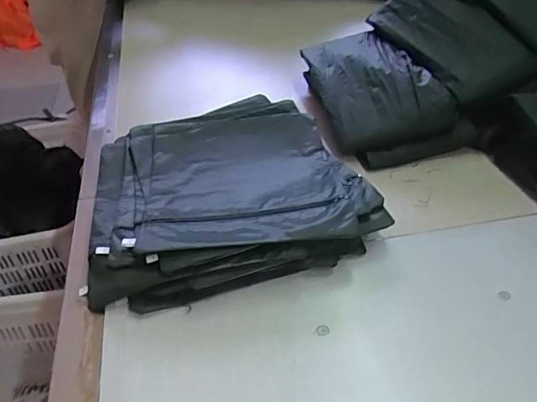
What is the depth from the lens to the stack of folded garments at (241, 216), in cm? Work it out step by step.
Edge pixels: (86, 296), (392, 216)
Real size parallel to the image plane ~ 45.7 cm
Size in pixels = sqrt((392 - 86)**2 + (296 - 216)**2) = 316 px
Focal length ~ 480 px
Depth = focal length * real size / size in pixels = 480 * 45.7 / 316 = 69.4 cm
